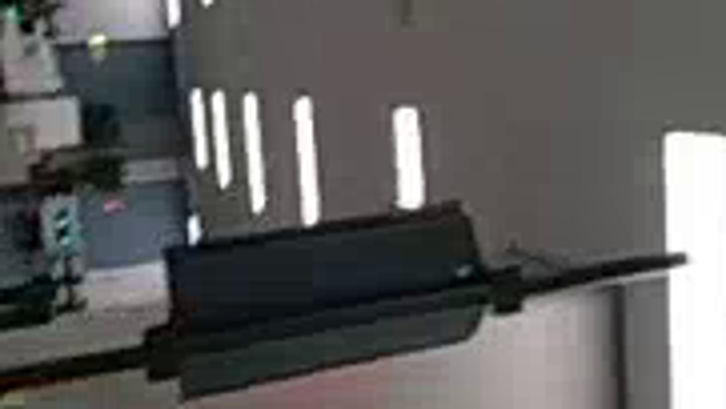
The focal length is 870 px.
Question: how much further back is the spot at pixel [114, 86] compared to the spot at pixel [723, 310]
A) 10 feet
B) 36 feet
C) 70 feet
D) 19 feet
Answer: B) 36 feet

Question: how much further back is the spot at pixel [655, 346] compared to the spot at pixel [350, 338]
A) 6 feet
B) 3 feet
Answer: B) 3 feet

Question: how much further back is the spot at pixel [182, 210] compared to the spot at pixel [242, 186]
A) 31 feet
B) 21 feet
C) 14 feet
D) 48 feet
Answer: C) 14 feet

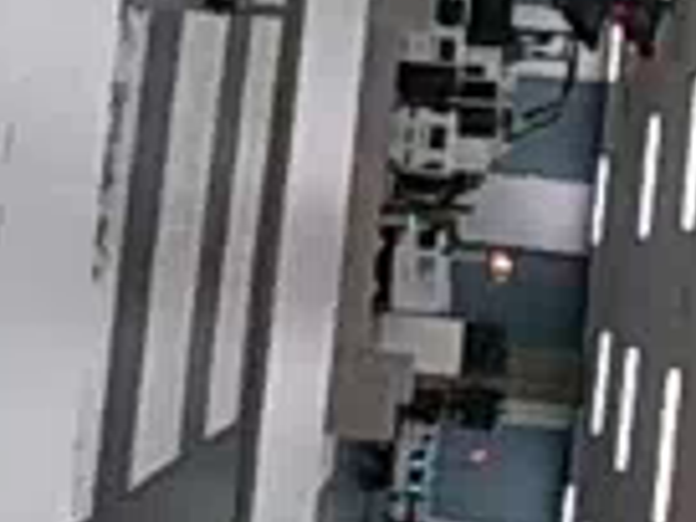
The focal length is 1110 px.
Question: how much further back is the spot at pixel [483, 504] compared to the spot at pixel [437, 273]
A) 10 feet
B) 3 feet
C) 6 feet
D) 2 feet
Answer: A) 10 feet

Question: how much further back is the spot at pixel [227, 248] compared to the spot at pixel [191, 212]
A) 2 feet
B) 1 foot
C) 3 feet
Answer: A) 2 feet

